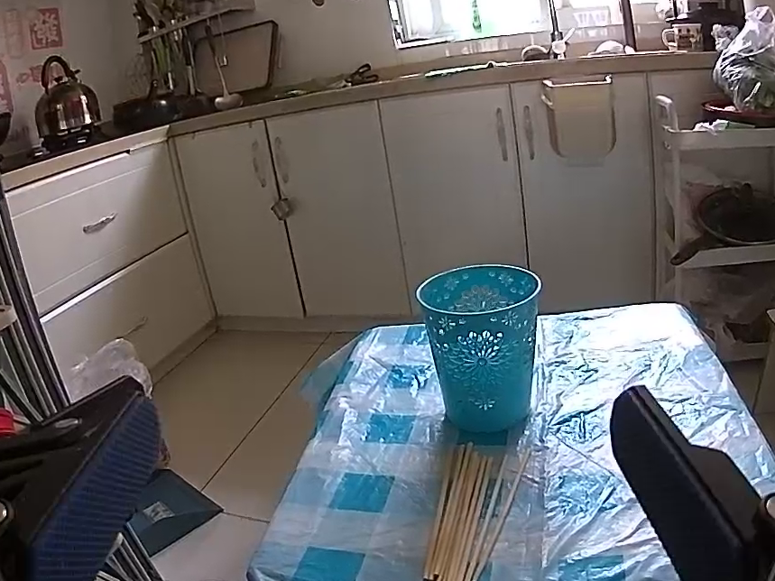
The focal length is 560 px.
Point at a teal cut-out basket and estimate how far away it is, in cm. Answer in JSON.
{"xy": [463, 339], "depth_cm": 56.5}
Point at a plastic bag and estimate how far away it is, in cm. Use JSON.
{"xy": [758, 70], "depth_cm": 98.8}
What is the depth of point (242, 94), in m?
2.120
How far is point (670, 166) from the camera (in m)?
1.214
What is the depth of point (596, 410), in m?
0.597
